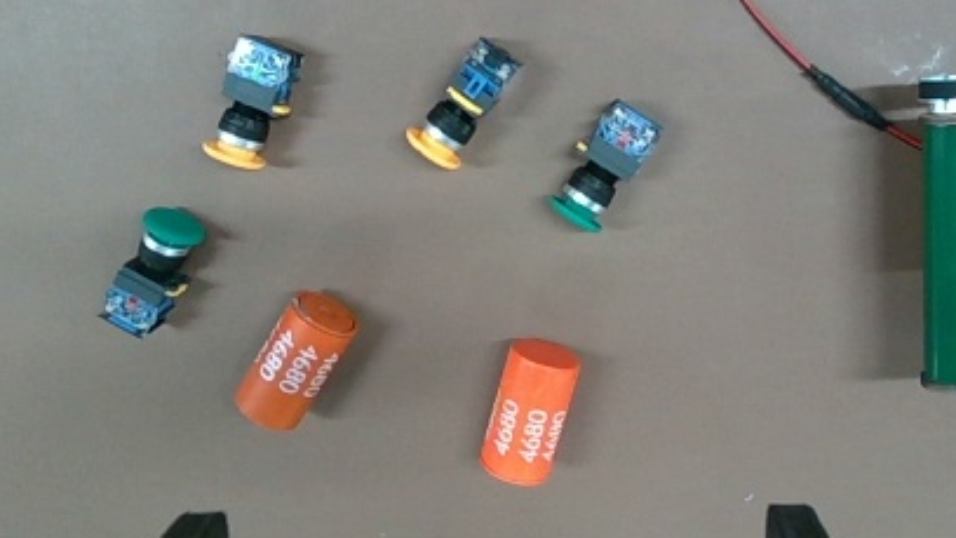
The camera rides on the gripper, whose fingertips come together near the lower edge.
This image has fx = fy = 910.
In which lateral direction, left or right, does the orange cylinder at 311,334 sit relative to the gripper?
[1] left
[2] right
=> 1
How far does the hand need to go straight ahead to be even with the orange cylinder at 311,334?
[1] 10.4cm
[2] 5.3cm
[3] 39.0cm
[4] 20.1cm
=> 3
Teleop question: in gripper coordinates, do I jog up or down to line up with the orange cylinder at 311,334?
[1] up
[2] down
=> 2
